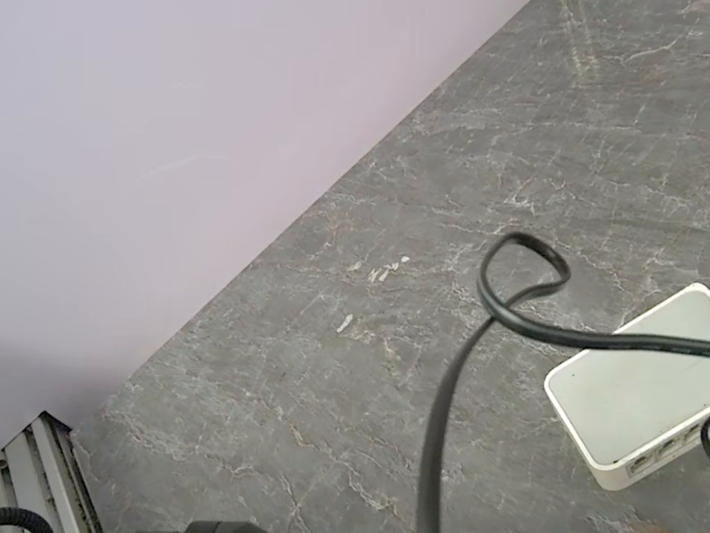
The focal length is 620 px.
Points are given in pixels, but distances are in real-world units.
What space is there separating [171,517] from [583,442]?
29.9 centimetres

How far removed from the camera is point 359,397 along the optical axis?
16.82 inches

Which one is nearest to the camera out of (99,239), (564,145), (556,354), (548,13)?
(556,354)

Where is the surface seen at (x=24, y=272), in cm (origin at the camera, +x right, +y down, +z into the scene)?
(-27.5, 1.0, 57.6)

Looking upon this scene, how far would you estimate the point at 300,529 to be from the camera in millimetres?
377

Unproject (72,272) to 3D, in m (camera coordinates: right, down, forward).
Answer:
(-0.245, 0.010, 0.594)

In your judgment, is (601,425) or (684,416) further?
(601,425)

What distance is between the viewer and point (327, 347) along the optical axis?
480mm

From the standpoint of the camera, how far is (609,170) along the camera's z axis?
0.453 metres

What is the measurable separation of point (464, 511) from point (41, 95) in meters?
0.450

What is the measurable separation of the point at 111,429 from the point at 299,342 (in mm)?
187

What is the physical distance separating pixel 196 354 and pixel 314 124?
0.250 m

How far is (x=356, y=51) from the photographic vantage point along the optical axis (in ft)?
2.185

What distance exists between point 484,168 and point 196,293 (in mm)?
310

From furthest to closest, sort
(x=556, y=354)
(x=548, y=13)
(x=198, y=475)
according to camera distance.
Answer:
1. (x=548, y=13)
2. (x=198, y=475)
3. (x=556, y=354)

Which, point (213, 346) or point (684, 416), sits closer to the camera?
point (684, 416)

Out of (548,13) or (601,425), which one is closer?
(601,425)

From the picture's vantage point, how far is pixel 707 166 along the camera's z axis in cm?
40.4

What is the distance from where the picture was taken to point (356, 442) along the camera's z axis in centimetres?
40.1

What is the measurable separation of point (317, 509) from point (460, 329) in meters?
0.147

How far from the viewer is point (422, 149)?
0.603 metres

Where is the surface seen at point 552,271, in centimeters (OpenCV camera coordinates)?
(13.8, 0.4, 41.3)

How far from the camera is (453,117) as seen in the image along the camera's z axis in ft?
2.009
